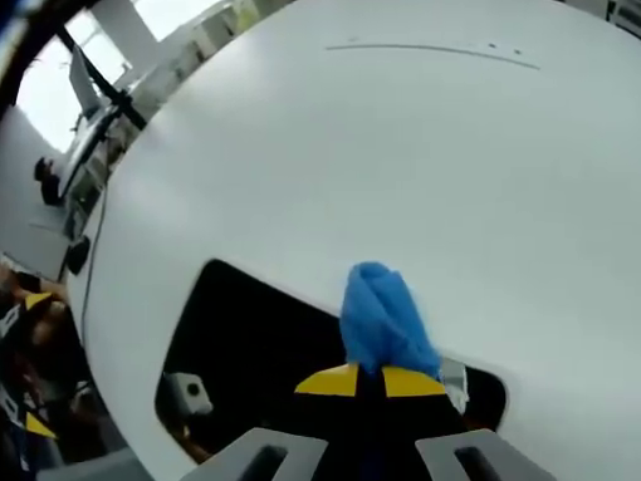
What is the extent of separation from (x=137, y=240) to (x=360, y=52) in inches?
14.97

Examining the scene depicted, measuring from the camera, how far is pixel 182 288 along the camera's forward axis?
21.4 cm

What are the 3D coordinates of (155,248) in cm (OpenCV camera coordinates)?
(-18.9, 0.7, 25.9)

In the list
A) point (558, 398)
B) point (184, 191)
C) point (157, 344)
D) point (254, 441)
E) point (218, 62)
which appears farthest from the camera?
point (218, 62)

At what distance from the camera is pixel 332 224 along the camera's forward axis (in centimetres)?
18.2

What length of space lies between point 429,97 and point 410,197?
0.119 meters

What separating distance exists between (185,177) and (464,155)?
11.84 inches

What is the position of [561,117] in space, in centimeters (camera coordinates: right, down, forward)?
(21.5, -11.9, 14.7)

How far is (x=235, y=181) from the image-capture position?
0.245 m

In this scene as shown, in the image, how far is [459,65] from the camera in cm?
21.6

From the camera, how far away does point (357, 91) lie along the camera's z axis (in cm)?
24.5

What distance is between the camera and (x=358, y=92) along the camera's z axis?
0.795ft

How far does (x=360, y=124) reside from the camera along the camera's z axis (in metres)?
0.218

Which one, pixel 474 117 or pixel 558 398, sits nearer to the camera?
pixel 558 398

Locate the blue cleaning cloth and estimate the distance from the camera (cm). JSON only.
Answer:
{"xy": [381, 319], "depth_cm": 10.9}

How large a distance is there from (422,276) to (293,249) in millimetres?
90

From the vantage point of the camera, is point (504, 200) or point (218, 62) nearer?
point (504, 200)

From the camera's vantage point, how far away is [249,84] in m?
0.352
